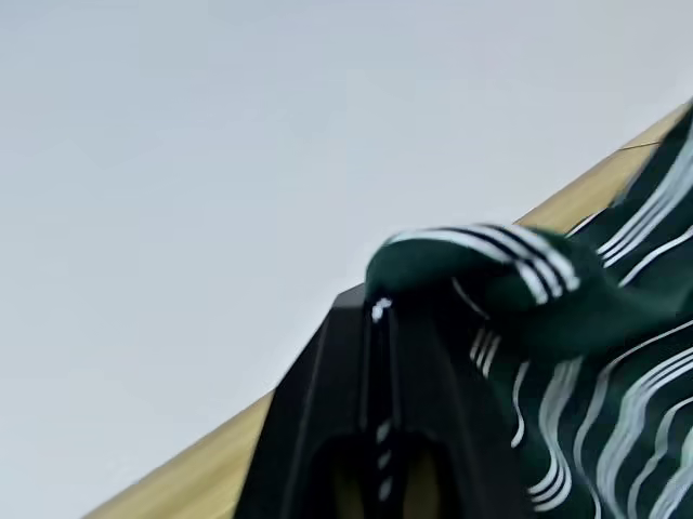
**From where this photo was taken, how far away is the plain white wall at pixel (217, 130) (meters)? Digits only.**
0.419

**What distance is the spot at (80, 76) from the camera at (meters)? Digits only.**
0.368

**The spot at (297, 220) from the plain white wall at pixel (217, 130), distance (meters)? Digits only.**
0.150

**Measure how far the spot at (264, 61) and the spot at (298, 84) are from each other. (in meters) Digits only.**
0.047

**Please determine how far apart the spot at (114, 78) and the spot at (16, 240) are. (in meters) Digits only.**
0.228

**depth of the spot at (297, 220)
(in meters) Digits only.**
0.471

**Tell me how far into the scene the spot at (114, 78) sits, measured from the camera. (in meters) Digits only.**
0.378

